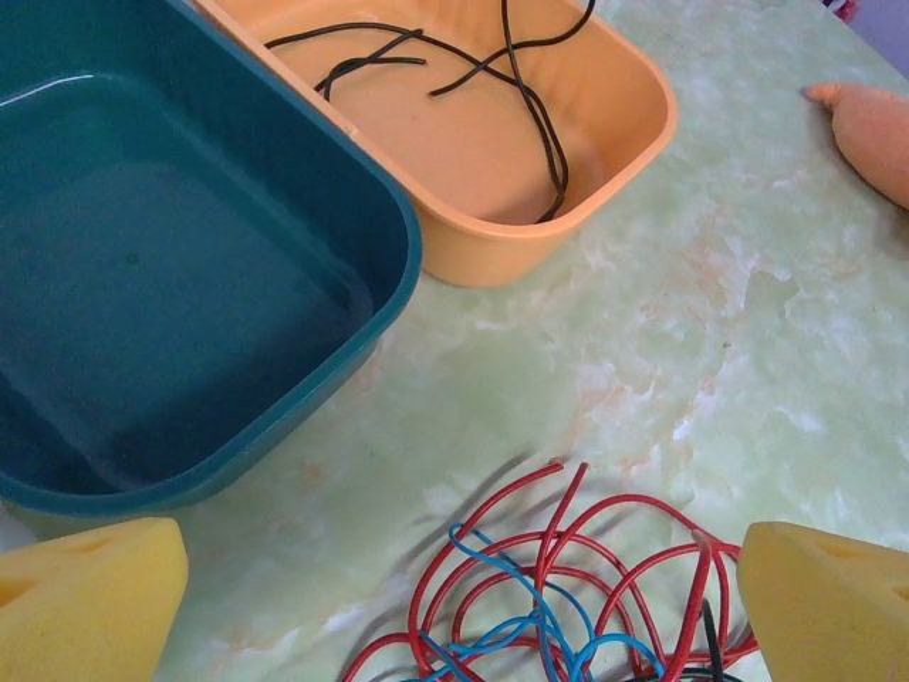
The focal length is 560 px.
What depth does the camera see the orange tray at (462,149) at?
About 32 centimetres from the camera.

Would the hand remain short of the teal bin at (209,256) following a 10 centimetres forward move along its axis? Answer yes or no.
Yes.

Please say if the teal bin is on the left or right of the tool.
The answer is left.

